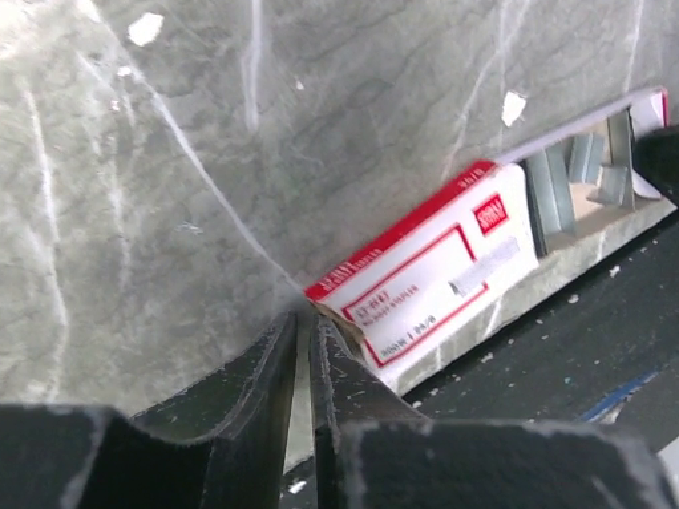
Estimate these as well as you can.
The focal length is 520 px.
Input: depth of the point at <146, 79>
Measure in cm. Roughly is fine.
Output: It's 12cm away.
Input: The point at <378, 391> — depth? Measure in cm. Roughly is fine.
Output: Approximately 9cm.
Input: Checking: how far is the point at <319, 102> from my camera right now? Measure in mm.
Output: Approximately 135mm.
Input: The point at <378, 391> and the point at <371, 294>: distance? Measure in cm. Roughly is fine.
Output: 6cm
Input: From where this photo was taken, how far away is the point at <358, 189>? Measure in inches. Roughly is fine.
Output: 6in from the camera.
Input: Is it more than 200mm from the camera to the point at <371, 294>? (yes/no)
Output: no
